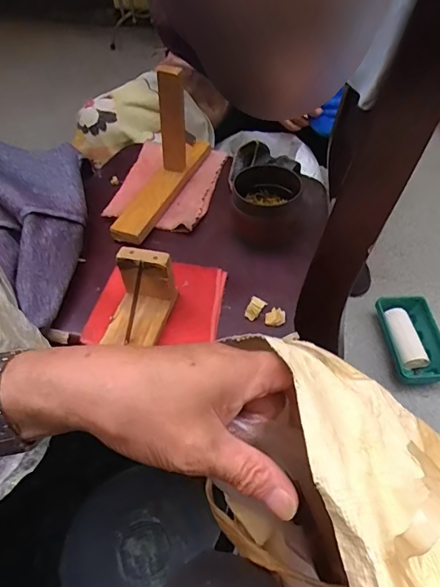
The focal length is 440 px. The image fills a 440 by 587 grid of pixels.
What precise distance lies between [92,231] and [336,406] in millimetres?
480

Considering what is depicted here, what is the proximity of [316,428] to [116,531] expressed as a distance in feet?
2.35

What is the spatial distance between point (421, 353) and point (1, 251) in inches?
34.36

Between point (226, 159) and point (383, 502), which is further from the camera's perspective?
point (226, 159)

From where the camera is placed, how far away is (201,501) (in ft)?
2.67

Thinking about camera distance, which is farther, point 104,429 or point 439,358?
point 439,358

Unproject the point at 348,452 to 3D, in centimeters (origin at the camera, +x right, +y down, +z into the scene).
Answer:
(6.5, 8.1, 22.3)

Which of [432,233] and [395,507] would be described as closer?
[395,507]

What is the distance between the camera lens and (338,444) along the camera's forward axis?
0.719 feet

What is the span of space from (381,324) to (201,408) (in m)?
0.94

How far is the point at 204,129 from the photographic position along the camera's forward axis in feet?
3.13

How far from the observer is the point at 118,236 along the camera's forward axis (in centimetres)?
62.5

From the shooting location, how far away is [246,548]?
1.173 feet

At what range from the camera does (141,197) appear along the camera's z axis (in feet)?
2.23

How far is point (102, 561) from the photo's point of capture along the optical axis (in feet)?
2.53

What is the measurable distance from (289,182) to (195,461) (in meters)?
0.51

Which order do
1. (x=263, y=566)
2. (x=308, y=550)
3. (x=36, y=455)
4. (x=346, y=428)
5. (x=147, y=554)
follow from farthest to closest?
(x=147, y=554) > (x=36, y=455) > (x=308, y=550) > (x=263, y=566) > (x=346, y=428)

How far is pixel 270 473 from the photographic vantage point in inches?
9.11

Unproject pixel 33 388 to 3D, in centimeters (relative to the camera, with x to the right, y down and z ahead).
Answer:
(-9.1, 4.6, 21.5)

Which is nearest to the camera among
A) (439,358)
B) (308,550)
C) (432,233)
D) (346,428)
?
(346,428)

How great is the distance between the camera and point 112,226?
2.037 feet

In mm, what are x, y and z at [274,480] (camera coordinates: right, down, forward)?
(29, 99, 231)

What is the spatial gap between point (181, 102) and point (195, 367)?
54.8 cm
